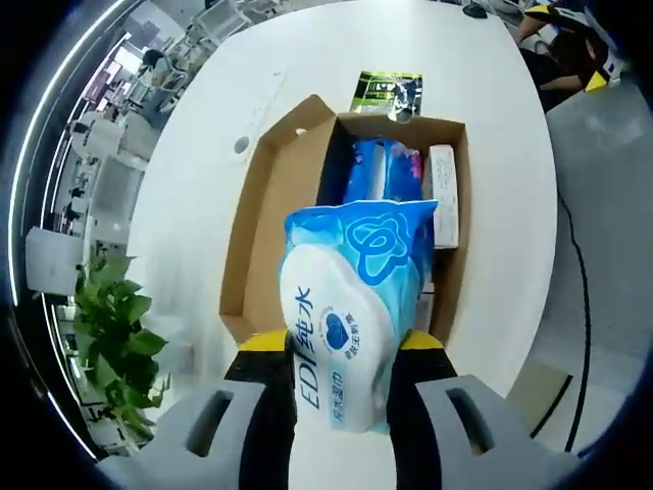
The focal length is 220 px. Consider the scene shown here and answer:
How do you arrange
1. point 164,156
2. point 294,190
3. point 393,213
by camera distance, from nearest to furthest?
point 393,213 → point 294,190 → point 164,156

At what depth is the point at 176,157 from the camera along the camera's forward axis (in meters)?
0.49

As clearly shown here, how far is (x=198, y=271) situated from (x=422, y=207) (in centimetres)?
44.6

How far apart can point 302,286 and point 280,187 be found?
23.4cm

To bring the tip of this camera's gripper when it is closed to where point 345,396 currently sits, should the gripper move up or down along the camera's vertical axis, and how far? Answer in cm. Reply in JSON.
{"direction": "down", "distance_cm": 2.0}

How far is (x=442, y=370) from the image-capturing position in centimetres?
6.2

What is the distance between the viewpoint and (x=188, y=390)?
14.59 inches

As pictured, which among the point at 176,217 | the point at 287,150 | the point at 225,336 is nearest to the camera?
the point at 287,150

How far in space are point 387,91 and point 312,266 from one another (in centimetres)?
35.6

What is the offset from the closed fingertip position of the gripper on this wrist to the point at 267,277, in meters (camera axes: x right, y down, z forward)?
(-0.088, 0.002, 0.149)

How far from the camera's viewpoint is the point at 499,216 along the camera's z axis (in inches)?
9.38

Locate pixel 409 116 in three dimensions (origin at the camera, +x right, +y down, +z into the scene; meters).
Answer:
(0.116, -0.191, 0.292)

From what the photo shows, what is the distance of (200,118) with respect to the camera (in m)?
0.48

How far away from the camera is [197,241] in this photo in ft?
1.30

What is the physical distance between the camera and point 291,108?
1.206ft

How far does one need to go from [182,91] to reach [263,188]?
2.94 m

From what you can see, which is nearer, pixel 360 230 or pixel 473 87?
pixel 360 230

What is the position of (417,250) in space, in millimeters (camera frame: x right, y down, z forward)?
(35, 6, 88)

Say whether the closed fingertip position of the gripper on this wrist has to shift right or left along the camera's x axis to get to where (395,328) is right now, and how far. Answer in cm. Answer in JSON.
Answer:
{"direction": "right", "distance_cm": 2.5}

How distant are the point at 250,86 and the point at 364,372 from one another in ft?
2.02

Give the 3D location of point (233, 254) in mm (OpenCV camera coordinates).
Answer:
(-157, 26, 303)

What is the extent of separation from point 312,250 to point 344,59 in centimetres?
46.6

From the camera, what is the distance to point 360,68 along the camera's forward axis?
0.34 meters

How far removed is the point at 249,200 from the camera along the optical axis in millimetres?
317

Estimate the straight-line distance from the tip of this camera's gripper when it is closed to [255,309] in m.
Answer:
0.20

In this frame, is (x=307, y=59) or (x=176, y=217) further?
(x=176, y=217)

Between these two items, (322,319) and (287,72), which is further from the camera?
(287,72)
